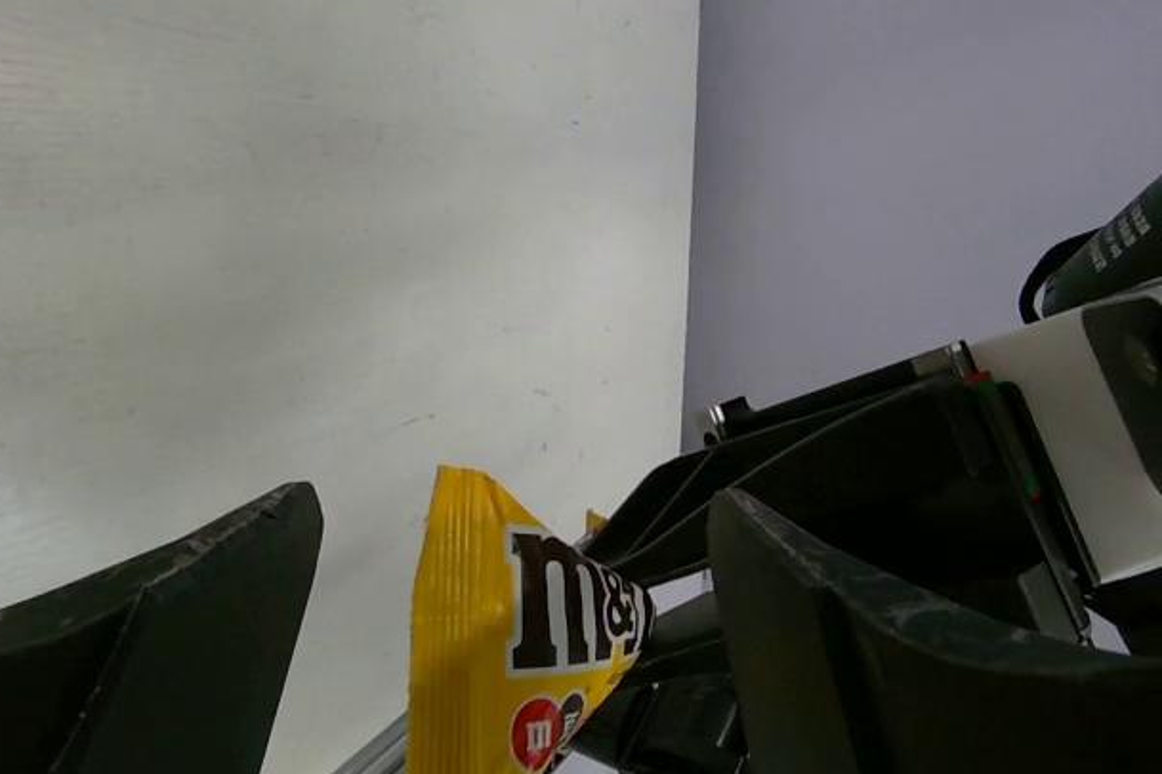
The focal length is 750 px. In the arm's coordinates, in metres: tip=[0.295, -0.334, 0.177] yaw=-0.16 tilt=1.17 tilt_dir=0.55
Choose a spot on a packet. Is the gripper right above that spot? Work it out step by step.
Packet: at (497, 662)
Spot straight below the gripper: (69, 412)
Gap right in the picture ≈ -0.032 m (measured in the arm's xy plane; from this camera angle, the point appears right of the landing spot)
Gap up in the picture ≈ -0.013 m
Picture right, in the arm's axes = (cos(yaw), sin(yaw)) = (cos(-0.16), sin(-0.16)) = (0.987, -0.159)
Picture up, in the arm's axes = (-sin(yaw), cos(yaw)) = (0.159, 0.987)
Move = gap right · picture right + gap up · picture up = -0.032 · (0.987, -0.159) + (-0.013) · (0.159, 0.987) = (-0.034, -0.008) m
Target = tip + move = (0.295, -0.334) + (-0.034, -0.008) = (0.261, -0.342) m
Distance to move = √((-0.034)² + (-0.008)²) = 0.035 m
Lined up (within 0.02 m)? 0.035 ≥ 0.02, so no
